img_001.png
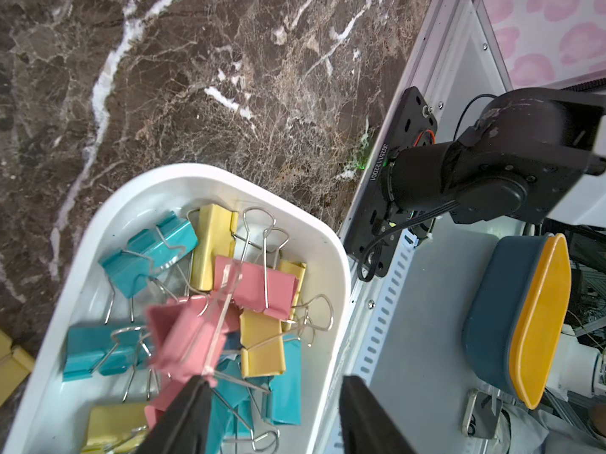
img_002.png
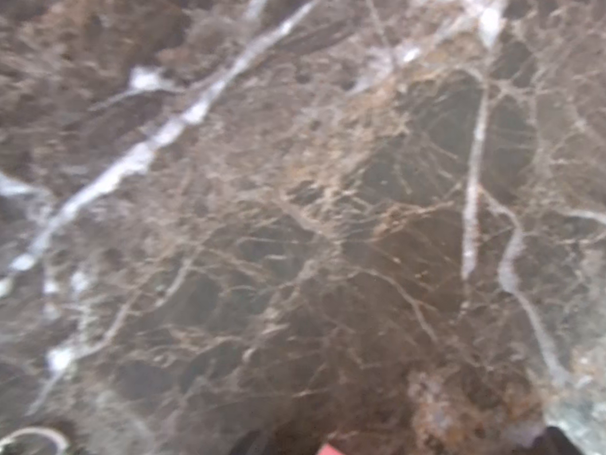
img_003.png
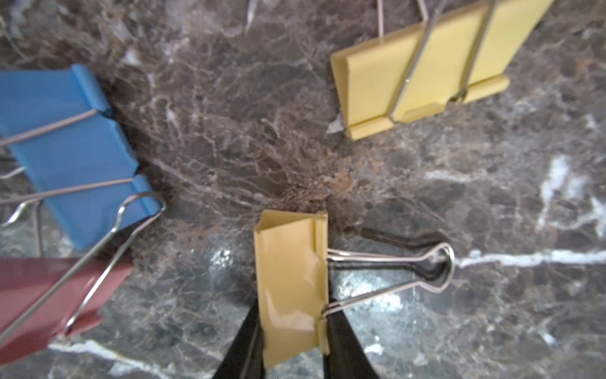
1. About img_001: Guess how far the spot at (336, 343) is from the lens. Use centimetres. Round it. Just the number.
20
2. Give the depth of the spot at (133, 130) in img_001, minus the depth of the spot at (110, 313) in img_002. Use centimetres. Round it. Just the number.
5
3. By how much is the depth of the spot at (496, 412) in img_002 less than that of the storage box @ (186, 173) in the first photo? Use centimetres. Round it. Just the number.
4
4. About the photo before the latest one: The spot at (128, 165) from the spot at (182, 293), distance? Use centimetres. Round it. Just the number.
3
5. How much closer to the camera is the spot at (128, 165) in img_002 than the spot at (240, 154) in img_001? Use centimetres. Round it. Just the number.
10
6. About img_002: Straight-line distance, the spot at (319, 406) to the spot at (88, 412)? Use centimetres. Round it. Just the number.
6
